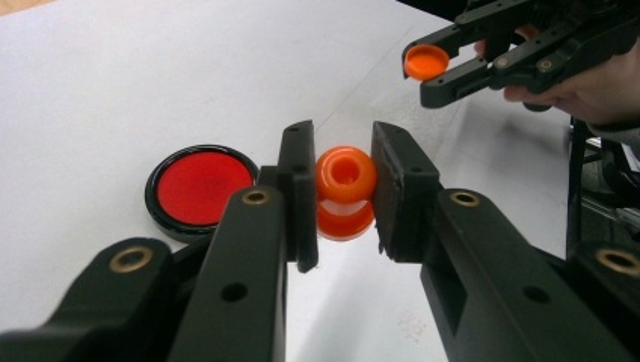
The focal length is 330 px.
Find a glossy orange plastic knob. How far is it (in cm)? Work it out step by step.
Position in the image: (344, 168)
Endpoints: (346, 147), (346, 240)
Size in the image = 240 - 147 = 93 px
Actual size ≈ 3.1 cm
Depth = focal length · actual size / size in the image = 330 · 3.1 / 93 = 11.0 cm
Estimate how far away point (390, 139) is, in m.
0.10
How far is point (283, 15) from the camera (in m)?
0.37
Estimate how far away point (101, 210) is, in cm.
19.1
